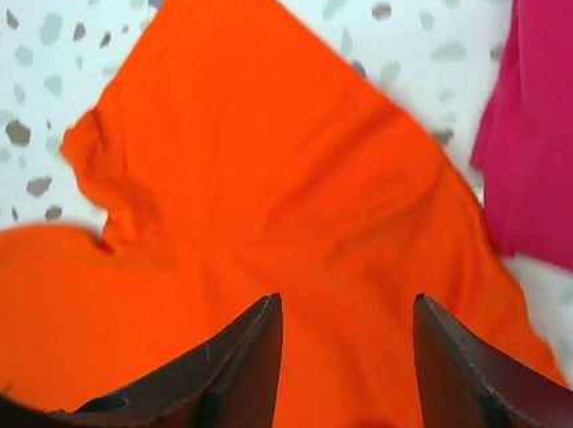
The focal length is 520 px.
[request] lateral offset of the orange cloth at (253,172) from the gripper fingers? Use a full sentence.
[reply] Laterally, the orange cloth at (253,172) lies away from the gripper tips by 2.1 inches left.
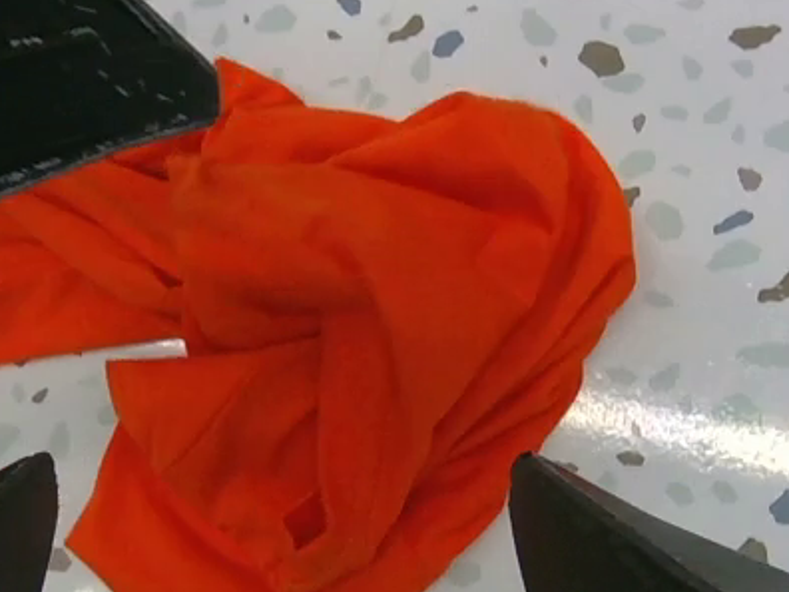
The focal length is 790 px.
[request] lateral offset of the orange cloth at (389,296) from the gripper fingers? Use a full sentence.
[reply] Laterally, the orange cloth at (389,296) lies away from the gripper tips by 1.6 inches right.
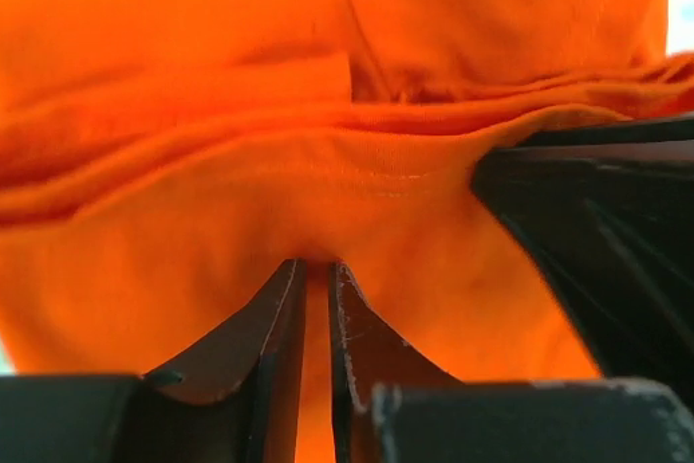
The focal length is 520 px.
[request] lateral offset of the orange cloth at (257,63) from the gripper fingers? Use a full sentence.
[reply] Laterally, the orange cloth at (257,63) lies away from the gripper tips by 0.5 inches left.
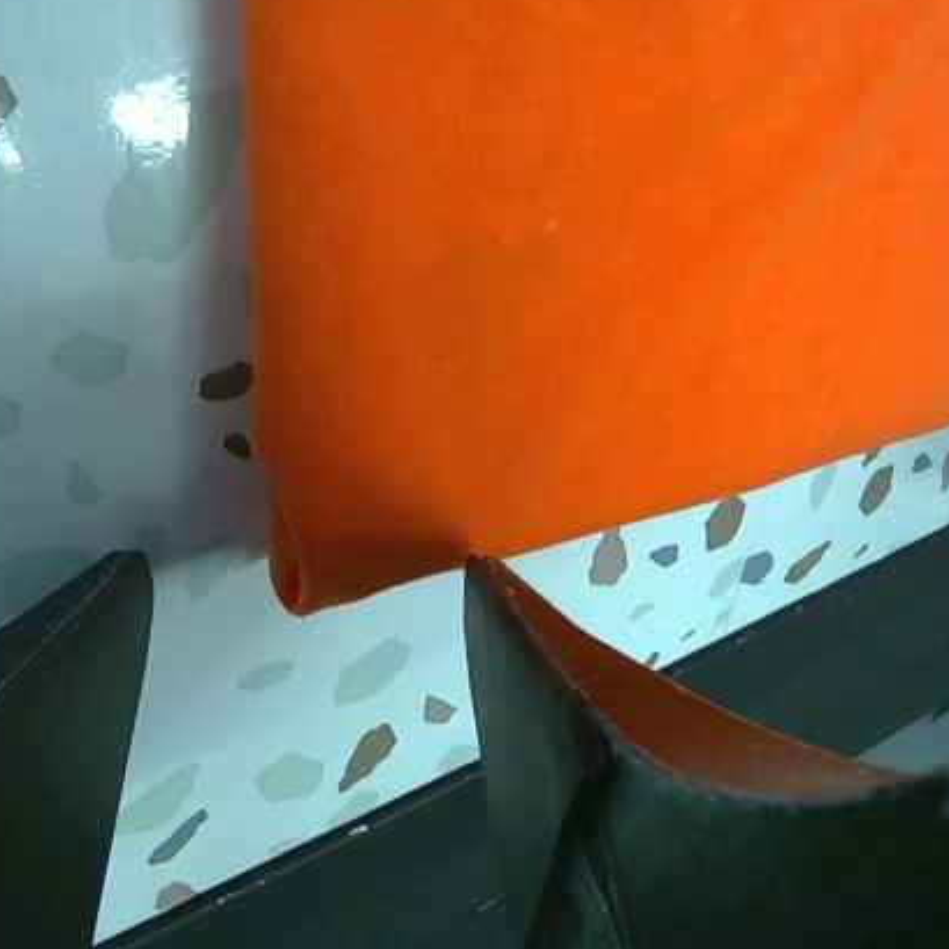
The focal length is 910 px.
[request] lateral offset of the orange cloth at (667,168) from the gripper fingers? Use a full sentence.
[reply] Laterally, the orange cloth at (667,168) lies away from the gripper tips by 2.3 inches right.
